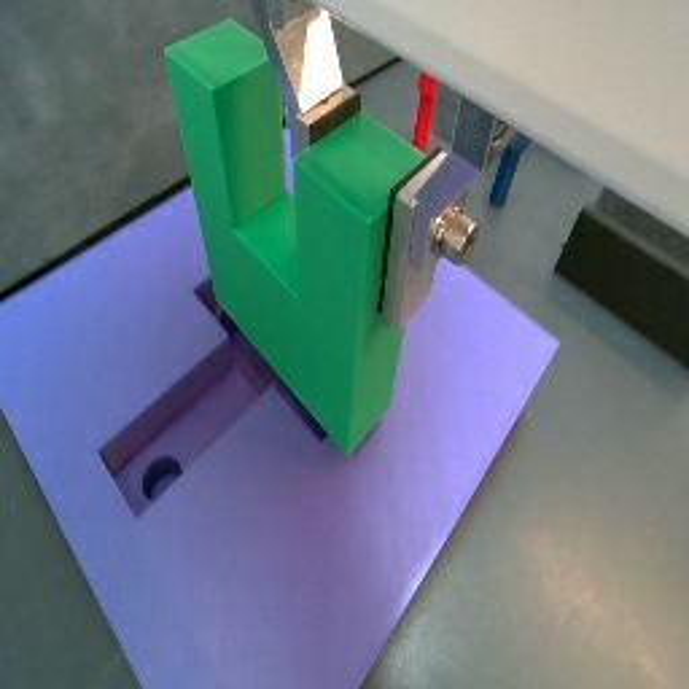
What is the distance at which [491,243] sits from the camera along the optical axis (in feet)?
1.20

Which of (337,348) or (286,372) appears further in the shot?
(286,372)

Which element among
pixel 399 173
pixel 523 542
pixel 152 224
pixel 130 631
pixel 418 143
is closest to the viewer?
pixel 399 173

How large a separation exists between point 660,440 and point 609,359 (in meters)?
0.05

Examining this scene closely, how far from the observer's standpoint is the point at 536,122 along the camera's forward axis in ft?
0.21

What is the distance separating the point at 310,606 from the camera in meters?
0.16

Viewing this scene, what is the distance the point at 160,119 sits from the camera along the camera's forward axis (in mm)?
355

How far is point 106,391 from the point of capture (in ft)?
0.67

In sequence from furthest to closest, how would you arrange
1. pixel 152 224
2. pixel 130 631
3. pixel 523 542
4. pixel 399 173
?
pixel 152 224
pixel 523 542
pixel 130 631
pixel 399 173

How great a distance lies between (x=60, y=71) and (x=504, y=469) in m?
0.38

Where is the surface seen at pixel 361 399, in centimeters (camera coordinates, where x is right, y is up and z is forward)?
(1.1, -1.6, 17.3)

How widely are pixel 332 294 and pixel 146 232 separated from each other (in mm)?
170

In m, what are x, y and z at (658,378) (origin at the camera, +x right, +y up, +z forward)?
(0.233, -0.017, 0.302)

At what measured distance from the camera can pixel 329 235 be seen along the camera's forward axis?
0.432 feet

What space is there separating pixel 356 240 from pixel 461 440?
0.11 m

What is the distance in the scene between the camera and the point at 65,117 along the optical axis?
1.028ft

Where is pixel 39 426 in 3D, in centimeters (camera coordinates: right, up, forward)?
(-13.8, -2.7, 19.3)

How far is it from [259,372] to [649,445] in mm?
254

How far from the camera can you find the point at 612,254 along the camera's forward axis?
0.31 metres

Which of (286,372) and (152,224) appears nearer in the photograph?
(286,372)

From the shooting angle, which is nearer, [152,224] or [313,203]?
[313,203]

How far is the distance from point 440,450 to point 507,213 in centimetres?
25.1

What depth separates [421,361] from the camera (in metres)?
0.23
